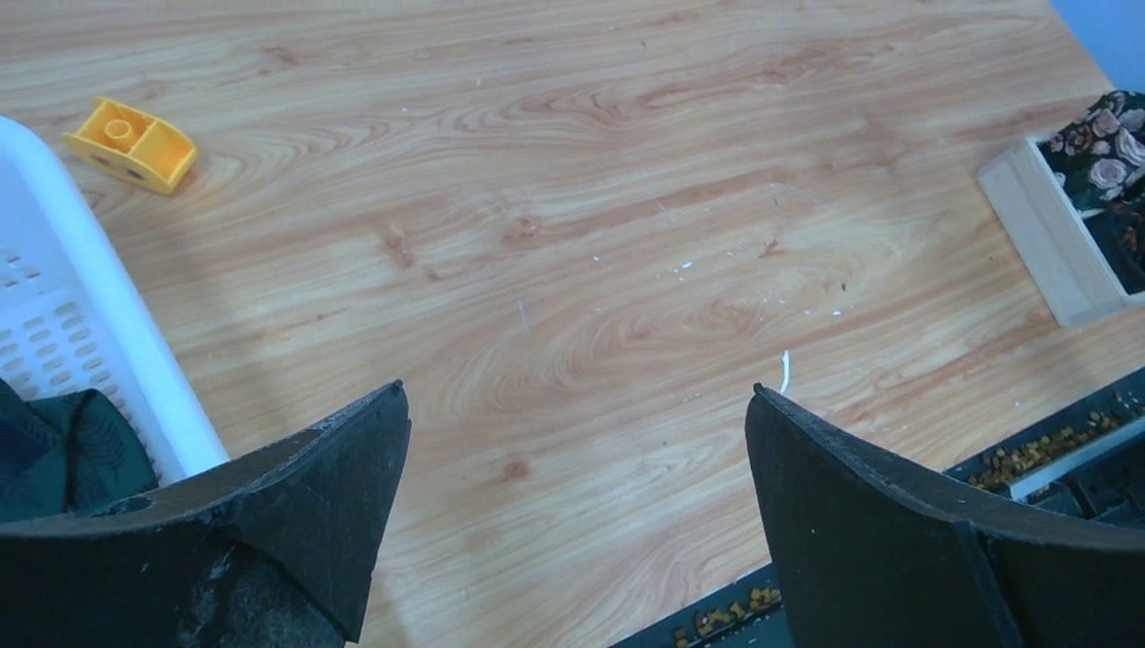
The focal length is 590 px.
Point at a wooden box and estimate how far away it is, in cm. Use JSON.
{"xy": [1079, 284], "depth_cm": 48.2}
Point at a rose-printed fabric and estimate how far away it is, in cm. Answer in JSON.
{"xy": [1095, 154], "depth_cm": 46.6}
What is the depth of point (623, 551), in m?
0.362
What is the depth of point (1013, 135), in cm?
57.3
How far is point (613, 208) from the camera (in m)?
0.446
